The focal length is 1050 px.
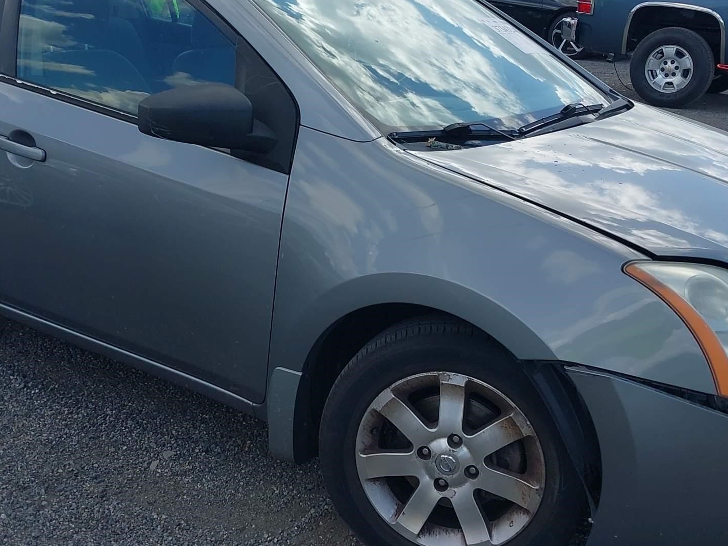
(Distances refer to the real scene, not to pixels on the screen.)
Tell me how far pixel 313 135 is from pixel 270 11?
49 cm

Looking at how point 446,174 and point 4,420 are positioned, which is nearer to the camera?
point 446,174

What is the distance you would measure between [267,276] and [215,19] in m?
0.82

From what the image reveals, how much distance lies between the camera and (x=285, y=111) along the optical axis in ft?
9.70

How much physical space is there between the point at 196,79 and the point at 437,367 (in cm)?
119

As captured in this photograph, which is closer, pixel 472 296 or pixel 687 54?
pixel 472 296

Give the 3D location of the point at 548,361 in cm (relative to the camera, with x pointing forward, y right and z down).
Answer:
(255, 44, 21)

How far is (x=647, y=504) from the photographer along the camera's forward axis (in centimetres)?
257

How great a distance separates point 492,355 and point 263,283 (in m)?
0.71

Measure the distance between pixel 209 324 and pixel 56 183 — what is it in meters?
0.71

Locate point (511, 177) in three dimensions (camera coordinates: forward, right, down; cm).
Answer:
(281, 39, -26)

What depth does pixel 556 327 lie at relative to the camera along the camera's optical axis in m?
2.53

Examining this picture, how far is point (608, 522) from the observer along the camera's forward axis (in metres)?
2.62

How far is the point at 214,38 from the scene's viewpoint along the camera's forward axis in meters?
3.13

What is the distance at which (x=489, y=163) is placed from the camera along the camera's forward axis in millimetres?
2892

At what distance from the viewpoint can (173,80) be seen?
3216 millimetres

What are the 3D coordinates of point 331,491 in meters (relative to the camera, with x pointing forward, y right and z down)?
(2.98, -0.09, 0.61)

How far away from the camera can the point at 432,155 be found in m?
2.87

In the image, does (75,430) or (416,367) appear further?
(75,430)

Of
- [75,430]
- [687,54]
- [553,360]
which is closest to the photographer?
[553,360]

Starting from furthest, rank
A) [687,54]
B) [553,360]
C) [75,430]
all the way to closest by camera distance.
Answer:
[687,54], [75,430], [553,360]

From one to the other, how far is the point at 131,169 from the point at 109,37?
504 millimetres

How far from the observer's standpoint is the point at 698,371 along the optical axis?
2453 millimetres
